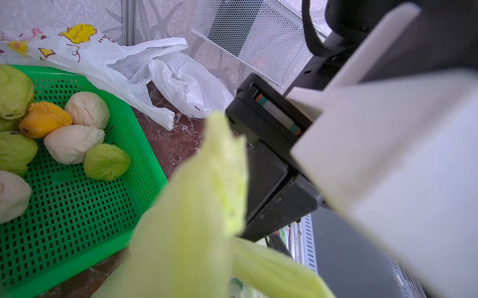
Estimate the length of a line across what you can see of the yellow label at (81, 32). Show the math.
Actual span ≈ 6.6 cm
Edges: (67, 38), (95, 28)
Apparent span = √((95 − 67)² + (38 − 28)²) = 30 px
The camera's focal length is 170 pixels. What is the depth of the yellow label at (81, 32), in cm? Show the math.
Depth = focal length × actual span / apparent span = 170 × 6.6 / 30 = 37.4 cm
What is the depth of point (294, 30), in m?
0.53
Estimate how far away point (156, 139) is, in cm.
46.8
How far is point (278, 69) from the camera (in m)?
0.59
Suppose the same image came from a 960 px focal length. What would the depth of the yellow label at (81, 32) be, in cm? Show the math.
Depth = focal length × actual span / apparent span = 960 × 6.6 / 30 = 211.2 cm
